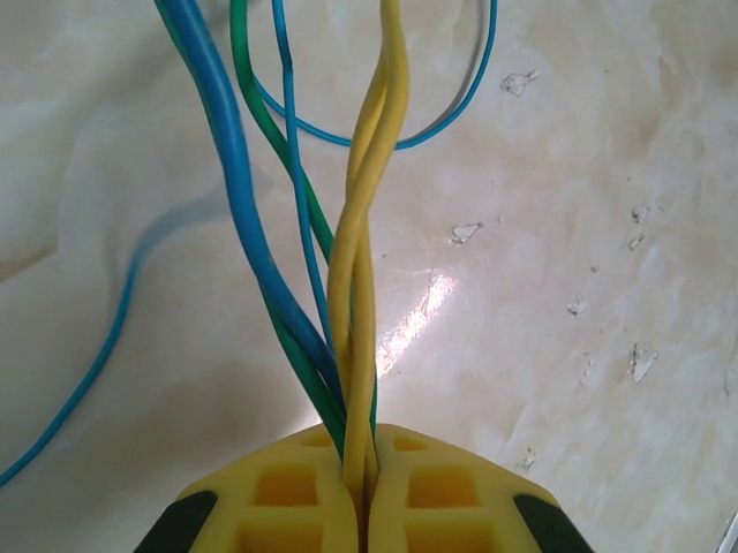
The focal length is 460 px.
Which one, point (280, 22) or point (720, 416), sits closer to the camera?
point (280, 22)

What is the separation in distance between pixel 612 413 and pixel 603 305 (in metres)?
0.041

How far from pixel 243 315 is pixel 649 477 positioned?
0.173 metres

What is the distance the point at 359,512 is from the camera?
0.065 metres

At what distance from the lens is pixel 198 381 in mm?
107

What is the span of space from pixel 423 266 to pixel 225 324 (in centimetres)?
5.7

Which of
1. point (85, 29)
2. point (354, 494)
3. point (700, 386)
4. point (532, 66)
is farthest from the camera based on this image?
point (700, 386)

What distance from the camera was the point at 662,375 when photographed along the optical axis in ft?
0.587

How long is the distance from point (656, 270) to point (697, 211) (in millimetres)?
35

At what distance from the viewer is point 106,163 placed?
97mm

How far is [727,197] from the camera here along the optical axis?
19.3cm

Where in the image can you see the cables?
(355,288)

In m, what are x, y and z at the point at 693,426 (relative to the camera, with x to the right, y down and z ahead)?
(0.140, 0.062, 0.189)

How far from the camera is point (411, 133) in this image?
0.420 feet

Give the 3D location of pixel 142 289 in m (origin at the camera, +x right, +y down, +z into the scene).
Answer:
(-0.049, 0.002, 0.101)

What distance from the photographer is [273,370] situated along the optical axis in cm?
11.4

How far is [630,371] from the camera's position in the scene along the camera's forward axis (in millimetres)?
171

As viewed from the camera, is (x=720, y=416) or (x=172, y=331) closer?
(x=172, y=331)
